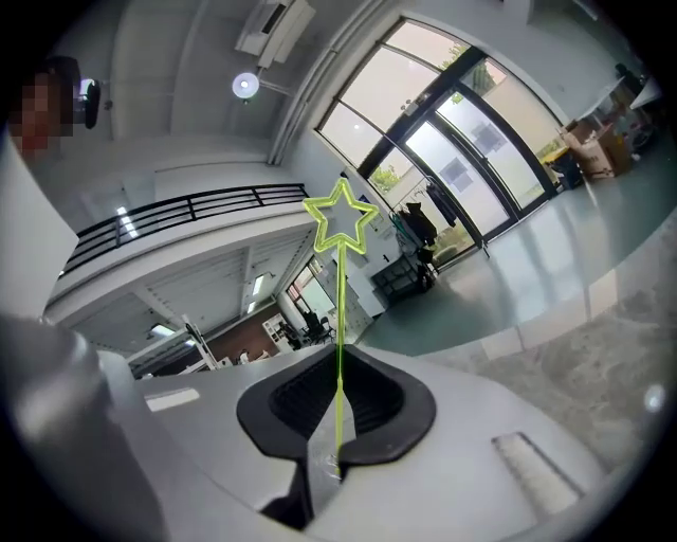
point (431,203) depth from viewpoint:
2.45m
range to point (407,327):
1.99m
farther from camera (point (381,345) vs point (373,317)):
Point (373,317)
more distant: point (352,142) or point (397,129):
Point (352,142)
